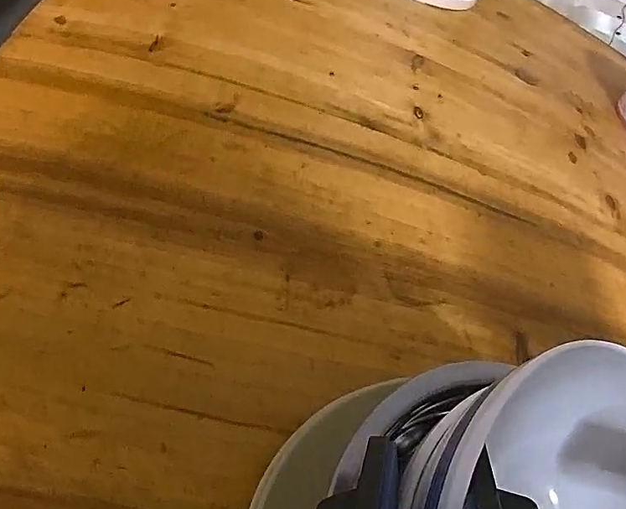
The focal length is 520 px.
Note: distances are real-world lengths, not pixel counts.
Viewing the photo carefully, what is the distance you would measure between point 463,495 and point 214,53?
0.289 metres

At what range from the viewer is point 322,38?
13.58 inches

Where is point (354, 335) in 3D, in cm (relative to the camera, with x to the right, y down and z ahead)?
(1.9, 3.6, 22.9)

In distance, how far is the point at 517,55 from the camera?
437mm

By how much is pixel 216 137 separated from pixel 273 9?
143 mm

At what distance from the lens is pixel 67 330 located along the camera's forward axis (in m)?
0.192

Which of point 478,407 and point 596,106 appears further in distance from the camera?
point 596,106

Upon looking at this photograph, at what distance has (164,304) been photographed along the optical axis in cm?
21.1

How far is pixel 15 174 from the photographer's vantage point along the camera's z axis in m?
0.221

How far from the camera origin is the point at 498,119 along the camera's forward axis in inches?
14.20

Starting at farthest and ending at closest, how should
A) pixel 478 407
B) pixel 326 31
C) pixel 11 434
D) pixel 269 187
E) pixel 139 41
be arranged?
1. pixel 326 31
2. pixel 139 41
3. pixel 269 187
4. pixel 11 434
5. pixel 478 407

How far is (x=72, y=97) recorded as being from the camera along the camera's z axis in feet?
0.833

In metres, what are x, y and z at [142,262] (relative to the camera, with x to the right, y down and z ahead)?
(-0.075, 0.002, 0.217)

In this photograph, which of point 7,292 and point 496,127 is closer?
point 7,292

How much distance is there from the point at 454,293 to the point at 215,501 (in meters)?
0.157

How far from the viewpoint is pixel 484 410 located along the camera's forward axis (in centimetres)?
10.9

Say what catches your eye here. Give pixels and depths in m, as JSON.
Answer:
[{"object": "grey bowl", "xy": [299, 474], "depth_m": 0.157}, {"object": "round wooden table", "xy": [173, 222], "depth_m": 0.233}, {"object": "plain white bowl", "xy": [592, 432], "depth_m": 0.141}]

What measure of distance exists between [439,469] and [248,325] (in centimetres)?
12.5
